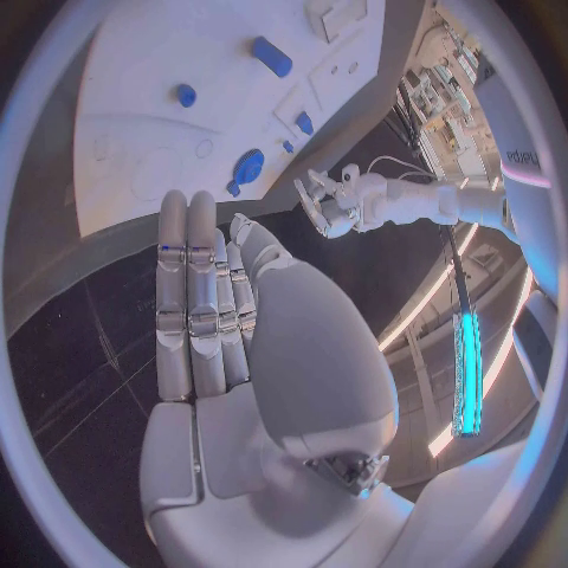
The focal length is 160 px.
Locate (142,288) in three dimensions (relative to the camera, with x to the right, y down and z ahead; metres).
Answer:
(-0.583, 0.018, 0.534)

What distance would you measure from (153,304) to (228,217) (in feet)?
1.69

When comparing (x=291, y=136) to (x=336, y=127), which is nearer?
(x=291, y=136)

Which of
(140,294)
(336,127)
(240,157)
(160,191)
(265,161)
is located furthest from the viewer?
(140,294)

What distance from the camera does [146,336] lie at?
0.52 metres

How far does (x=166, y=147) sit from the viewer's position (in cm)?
11.7

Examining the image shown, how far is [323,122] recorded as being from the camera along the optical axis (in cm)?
27.5

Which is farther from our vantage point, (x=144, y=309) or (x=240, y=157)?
(x=144, y=309)

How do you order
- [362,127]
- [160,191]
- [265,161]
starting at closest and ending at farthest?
1. [160,191]
2. [265,161]
3. [362,127]

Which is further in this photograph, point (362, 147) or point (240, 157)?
point (362, 147)

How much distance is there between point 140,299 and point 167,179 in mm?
604

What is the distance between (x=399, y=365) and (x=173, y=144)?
312.7 centimetres

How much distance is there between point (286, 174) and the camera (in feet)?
1.34

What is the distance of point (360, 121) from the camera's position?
1.235 feet

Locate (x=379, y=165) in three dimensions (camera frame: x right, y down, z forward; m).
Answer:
(0.466, -0.438, 0.574)

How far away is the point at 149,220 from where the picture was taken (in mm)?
180

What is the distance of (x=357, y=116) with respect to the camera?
33.7 cm

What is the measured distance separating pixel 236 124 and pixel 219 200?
0.445ft

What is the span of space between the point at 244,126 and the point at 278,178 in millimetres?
229

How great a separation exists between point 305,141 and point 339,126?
0.445ft

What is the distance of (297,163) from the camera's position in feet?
1.29

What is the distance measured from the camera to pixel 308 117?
20.5cm

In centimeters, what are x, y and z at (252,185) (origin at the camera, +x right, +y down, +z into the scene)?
(-5.8, -17.4, 32.5)
